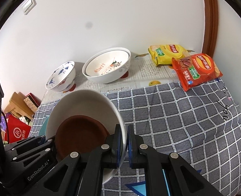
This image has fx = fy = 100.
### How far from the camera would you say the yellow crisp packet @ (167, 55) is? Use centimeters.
32.1 cm.

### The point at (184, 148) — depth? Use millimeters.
About 162 mm from the camera.

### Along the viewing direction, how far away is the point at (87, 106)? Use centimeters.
About 14.1 cm from the camera.

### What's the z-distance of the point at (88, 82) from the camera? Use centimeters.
Maybe 41.6 cm.

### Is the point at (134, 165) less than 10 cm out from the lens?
Yep

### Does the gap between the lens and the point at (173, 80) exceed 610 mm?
Nope

